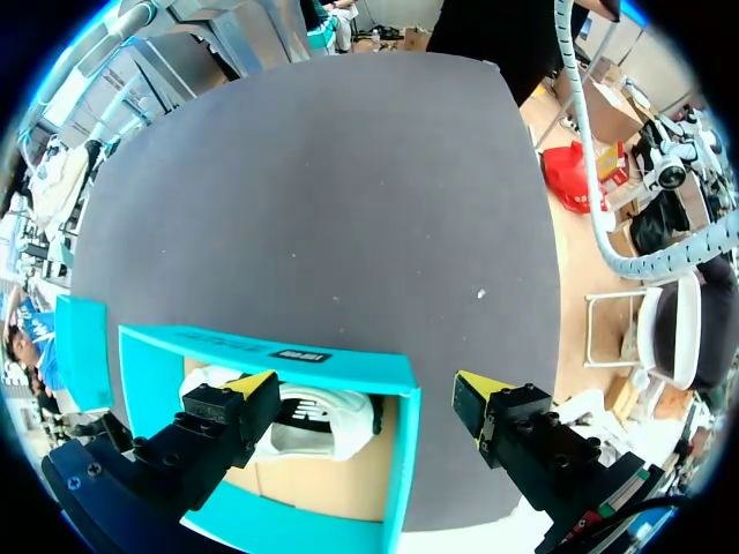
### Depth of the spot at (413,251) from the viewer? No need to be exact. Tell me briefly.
Maybe 0.31 meters.

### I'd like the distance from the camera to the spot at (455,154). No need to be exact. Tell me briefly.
About 0.32 meters.

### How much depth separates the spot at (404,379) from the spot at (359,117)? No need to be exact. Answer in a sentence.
I'd say 0.17 meters.

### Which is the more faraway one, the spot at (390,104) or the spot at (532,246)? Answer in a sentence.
The spot at (390,104), it's more distant.

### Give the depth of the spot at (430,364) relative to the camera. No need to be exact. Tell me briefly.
Approximately 0.29 meters.

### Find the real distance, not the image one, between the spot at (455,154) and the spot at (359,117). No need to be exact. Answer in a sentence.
It's about 0.17 meters.

